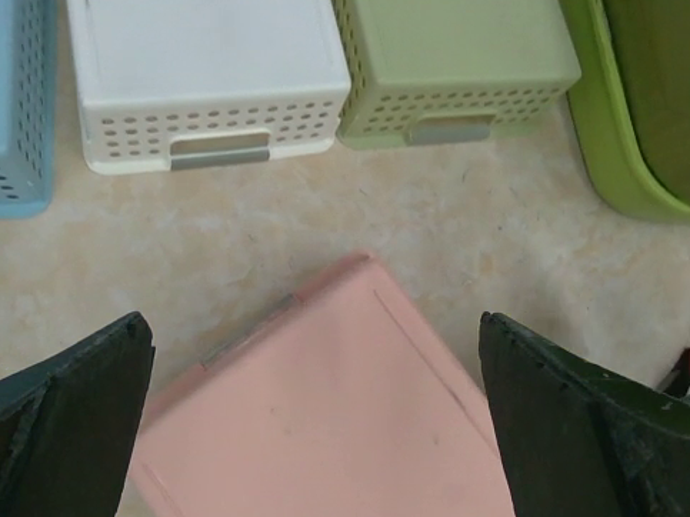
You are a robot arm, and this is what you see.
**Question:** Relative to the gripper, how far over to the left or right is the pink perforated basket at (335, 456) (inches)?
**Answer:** Estimate: 0.4 inches right.

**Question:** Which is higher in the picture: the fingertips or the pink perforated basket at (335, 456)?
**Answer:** In the picture, the fingertips appear higher than the pink perforated basket at (335, 456).

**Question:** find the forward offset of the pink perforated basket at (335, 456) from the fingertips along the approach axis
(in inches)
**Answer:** That'd be 1.3 inches.

